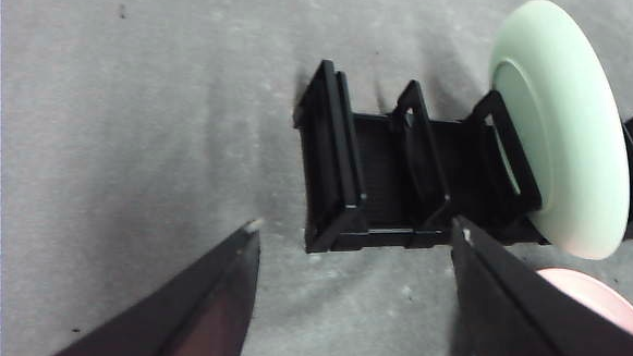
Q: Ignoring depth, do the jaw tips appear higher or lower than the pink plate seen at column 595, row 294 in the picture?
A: Higher
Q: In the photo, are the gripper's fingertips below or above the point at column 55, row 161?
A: Below
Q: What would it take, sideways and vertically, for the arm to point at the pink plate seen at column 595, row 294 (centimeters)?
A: Right 19.5 cm, then down 21.1 cm
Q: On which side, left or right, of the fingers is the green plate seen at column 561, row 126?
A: Right
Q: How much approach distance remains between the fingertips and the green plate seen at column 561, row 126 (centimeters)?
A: 18.0 cm
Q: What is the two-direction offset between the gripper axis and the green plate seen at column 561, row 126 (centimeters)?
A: Right 12.5 cm, then down 4.3 cm
